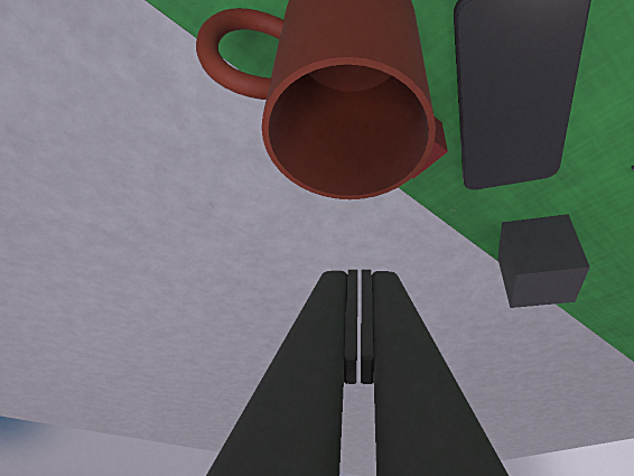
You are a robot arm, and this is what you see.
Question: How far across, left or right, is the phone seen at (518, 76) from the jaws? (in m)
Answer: 0.100 meters right

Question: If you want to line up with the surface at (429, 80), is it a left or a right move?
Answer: right

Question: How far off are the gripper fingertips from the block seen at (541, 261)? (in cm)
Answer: 31.4 centimeters

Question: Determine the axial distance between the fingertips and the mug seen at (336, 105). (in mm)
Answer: 204 millimeters

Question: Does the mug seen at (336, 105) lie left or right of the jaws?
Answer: left

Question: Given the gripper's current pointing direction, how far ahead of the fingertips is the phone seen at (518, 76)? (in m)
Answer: 0.214 meters

